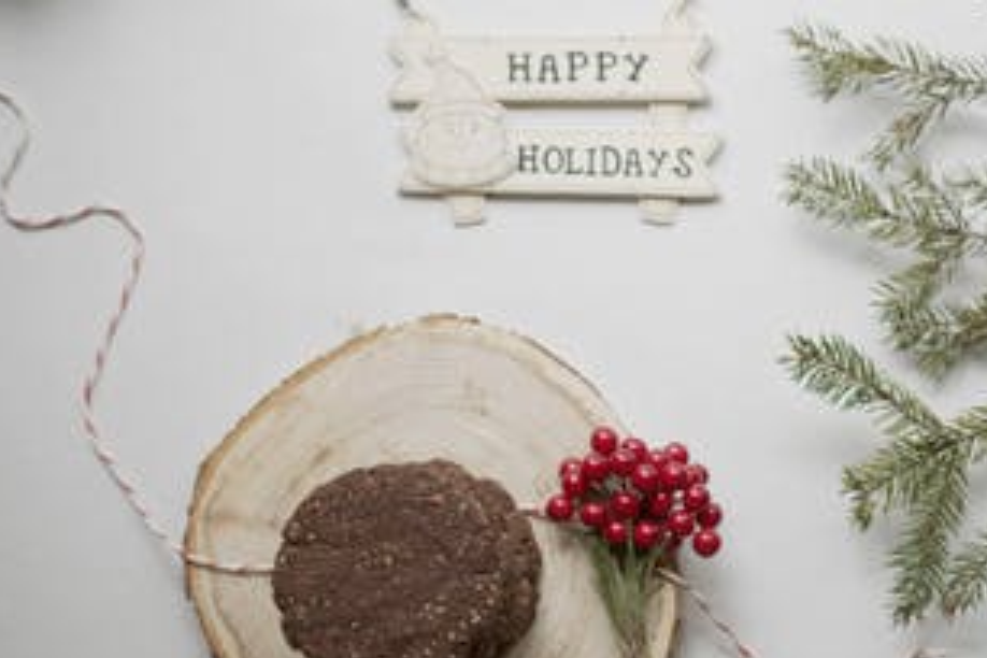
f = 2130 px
What is the distance between the camera and the red berry cluster? Measure in cm.
About 71.9 centimetres
depth from camera for the spot at (375, 217)
Measure in cm.
About 77.1 centimetres
Give me the range from the camera to the wooden slice. Measure in cm.
About 73.6 centimetres
Give me the depth of the chocolate cookie. Measure in cm.
About 68.9 centimetres
distance camera the spot at (233, 308)
Measure in cm.
About 77.8 centimetres
Depth reading at the spot at (814, 562)? Measure in cm.
About 74.5 centimetres
how far apart the wooden slice at (491, 440) and the red berry cluster at (637, 495)
Measure in cm.
About 5.7 centimetres
The spot at (917, 188) is how far from the camera? Measure in cm.
About 72.7 centimetres
